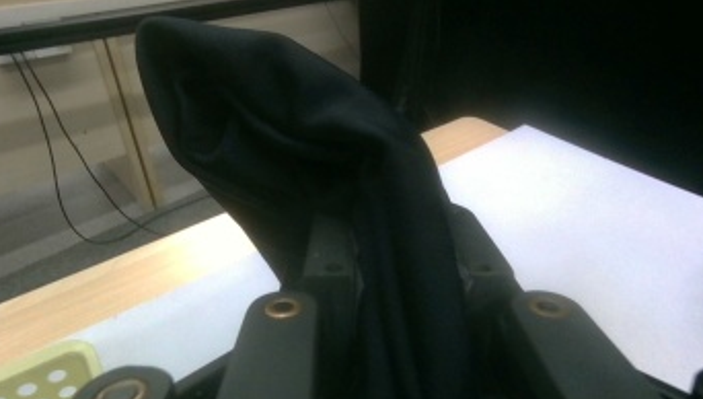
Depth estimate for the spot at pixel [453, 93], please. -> 56.2 in.
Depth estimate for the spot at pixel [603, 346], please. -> 2.4 in.
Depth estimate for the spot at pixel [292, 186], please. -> 4.2 in.
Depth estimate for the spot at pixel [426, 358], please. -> 3.0 in.
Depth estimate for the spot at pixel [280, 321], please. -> 2.6 in.
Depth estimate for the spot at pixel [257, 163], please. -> 4.2 in.
